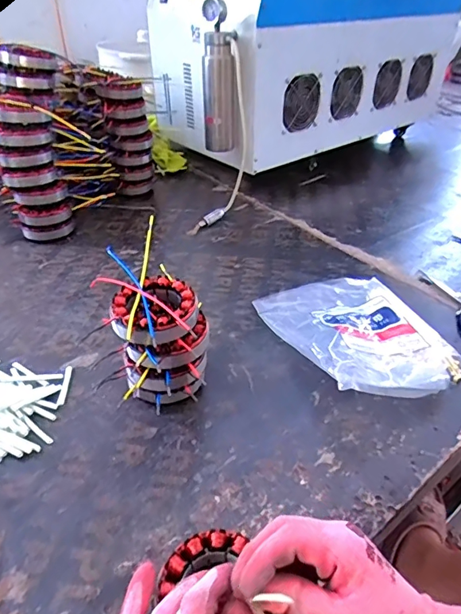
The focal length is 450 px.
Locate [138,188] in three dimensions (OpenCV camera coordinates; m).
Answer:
(-0.196, -0.254, 0.967)

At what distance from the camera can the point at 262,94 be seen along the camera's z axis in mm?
881

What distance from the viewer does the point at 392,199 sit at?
100.1 centimetres

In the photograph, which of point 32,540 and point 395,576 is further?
point 32,540

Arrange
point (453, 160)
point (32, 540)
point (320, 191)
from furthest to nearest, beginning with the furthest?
point (453, 160) → point (320, 191) → point (32, 540)

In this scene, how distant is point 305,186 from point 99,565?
2.905 ft

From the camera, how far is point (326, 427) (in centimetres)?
49.1

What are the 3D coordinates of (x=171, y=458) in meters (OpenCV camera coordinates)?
(-0.058, 0.152, 0.459)

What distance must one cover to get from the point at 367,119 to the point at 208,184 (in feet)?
1.52

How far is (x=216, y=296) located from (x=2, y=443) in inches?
13.53

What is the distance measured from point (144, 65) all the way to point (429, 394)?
43.43 inches

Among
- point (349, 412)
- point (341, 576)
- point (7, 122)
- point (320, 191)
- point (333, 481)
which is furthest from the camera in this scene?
point (320, 191)

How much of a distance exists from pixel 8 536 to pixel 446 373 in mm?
483

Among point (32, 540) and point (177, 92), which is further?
point (177, 92)

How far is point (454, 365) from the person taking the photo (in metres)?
0.55

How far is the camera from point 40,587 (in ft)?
1.19

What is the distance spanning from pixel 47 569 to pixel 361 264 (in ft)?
1.96

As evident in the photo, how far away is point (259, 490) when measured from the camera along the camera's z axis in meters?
0.43

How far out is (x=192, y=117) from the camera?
104.1cm

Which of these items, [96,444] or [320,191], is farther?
[320,191]

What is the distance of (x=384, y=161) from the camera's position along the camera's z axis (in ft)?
4.07

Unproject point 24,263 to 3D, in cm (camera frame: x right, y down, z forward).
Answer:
(-34.2, -7.4, 76.1)

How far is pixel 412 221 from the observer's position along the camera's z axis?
91.1 cm
